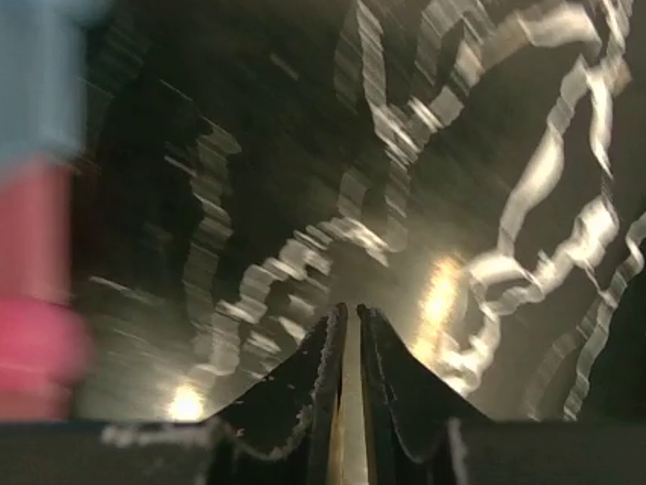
depth reading for point [69, 288]: 16.0 cm
viewer distance to point [15, 37]: 11.4 cm
line length point [493, 66] to point [429, 344]: 8.5 cm
depth reading for point [34, 315]: 12.6 cm
point [493, 66] rearward offset from point [300, 391]: 7.0 cm
camera depth of point [326, 142]: 16.2 cm
